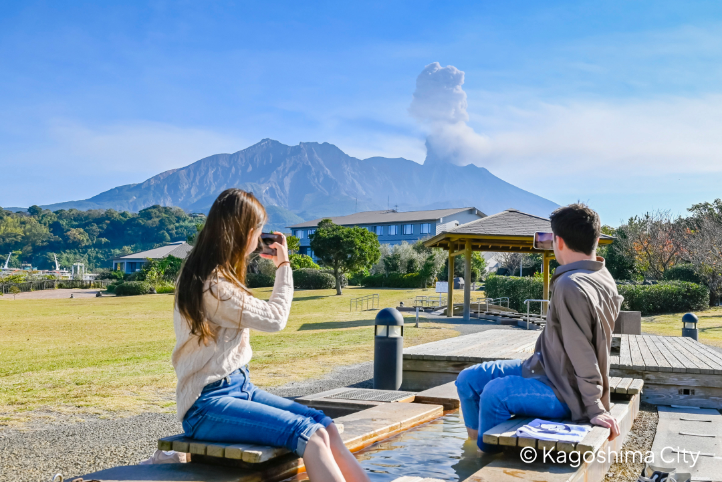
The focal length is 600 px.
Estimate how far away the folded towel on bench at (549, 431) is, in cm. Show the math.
Endpoints: (518, 428), (584, 437)
True span: about 32.6 cm
Span in pixels = sqrt((584 - 518)^2 + (437 - 428)^2) = 67 px
Distance = focal length * true span / span in pixels = 600 * 32.6 / 67 = 291.9 cm
